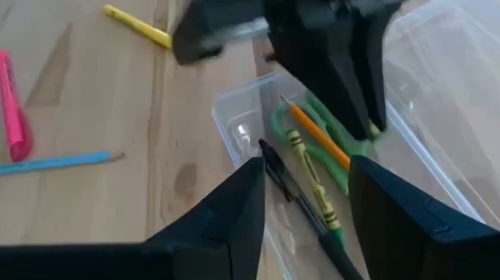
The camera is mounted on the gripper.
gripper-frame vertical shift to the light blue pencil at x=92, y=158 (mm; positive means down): 76
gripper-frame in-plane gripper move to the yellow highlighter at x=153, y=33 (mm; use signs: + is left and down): [133, -10]
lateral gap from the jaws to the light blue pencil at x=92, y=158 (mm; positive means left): 158
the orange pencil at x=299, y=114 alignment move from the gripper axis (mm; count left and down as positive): [-11, 43]
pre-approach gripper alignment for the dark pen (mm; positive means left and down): [7, 80]
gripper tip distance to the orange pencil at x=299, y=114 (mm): 173
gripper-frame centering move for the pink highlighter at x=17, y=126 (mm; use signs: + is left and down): [227, 55]
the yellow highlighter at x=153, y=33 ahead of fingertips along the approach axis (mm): 260
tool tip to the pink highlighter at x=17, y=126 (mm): 288
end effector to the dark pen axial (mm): 137
